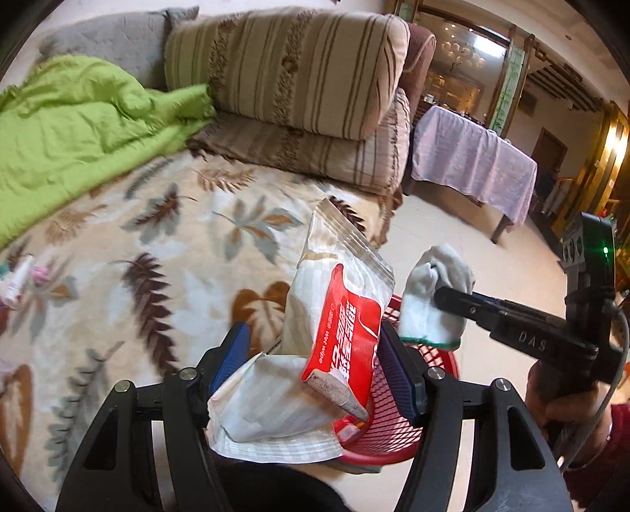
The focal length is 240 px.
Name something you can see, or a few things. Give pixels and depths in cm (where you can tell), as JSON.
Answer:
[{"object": "wet-wipe pack", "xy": [335, 335], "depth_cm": 8.8}, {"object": "red basket", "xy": [398, 429]}]

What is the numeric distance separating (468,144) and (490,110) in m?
1.707

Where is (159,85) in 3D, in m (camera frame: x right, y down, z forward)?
(-0.571, -0.652, 0.574)

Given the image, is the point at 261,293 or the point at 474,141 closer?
the point at 261,293

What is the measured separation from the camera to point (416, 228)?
4.668 ft

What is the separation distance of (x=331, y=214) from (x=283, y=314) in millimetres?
179

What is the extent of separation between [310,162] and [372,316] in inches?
19.37

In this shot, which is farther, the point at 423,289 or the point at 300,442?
the point at 423,289

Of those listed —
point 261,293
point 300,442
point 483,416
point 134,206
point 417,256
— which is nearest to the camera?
point 483,416

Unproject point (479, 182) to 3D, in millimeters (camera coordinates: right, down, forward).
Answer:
(1256, -607, 1447)

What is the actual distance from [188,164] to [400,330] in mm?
574

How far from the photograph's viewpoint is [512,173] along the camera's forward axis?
4.115 feet

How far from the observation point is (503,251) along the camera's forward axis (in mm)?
1520

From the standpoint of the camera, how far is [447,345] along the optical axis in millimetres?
157

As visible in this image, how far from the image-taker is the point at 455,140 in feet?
4.502

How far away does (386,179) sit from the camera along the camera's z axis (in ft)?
1.646

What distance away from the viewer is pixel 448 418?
0.169 feet

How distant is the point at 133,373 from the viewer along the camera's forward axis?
16.4 centimetres
